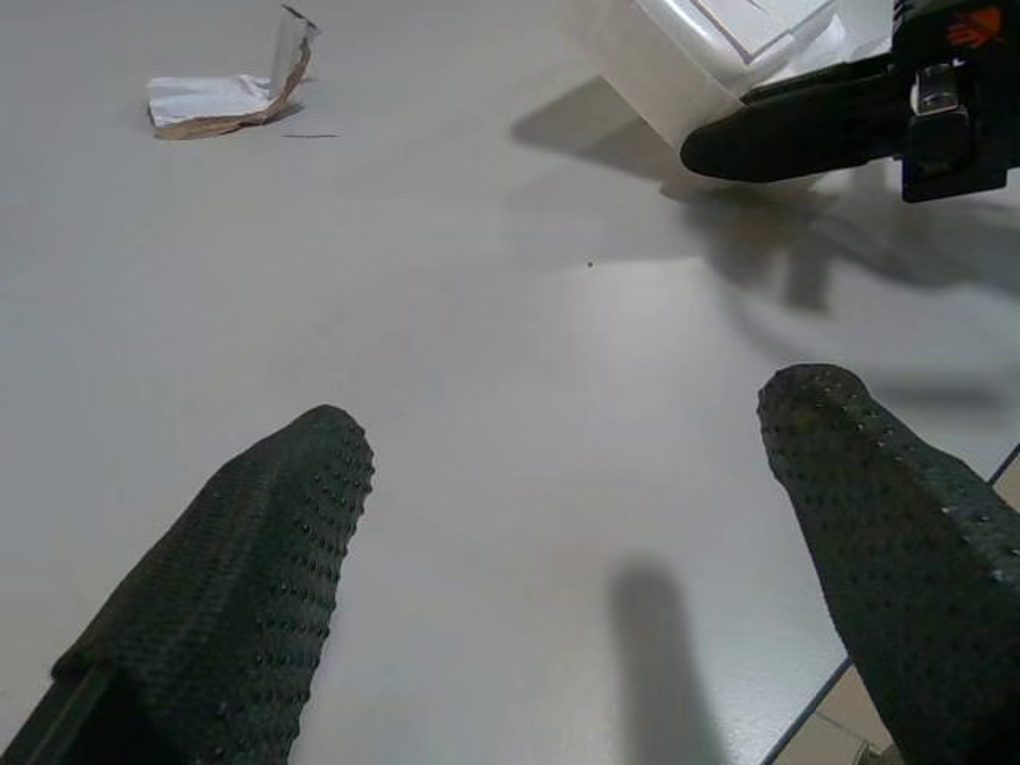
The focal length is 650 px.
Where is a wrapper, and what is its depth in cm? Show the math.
Pixel: (225, 96)
Endpoints: (153, 132), (313, 42)
Size in the image = √((313 − 153)² + (132 − 42)²) = 184 px
Physical size ≈ 7.7 cm
Depth = focal length × physical size / size in the image = 650 × 7.7 / 184 = 27.2 cm
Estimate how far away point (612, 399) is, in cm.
17.1
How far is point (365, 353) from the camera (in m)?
0.182
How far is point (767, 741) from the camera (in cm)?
12.1
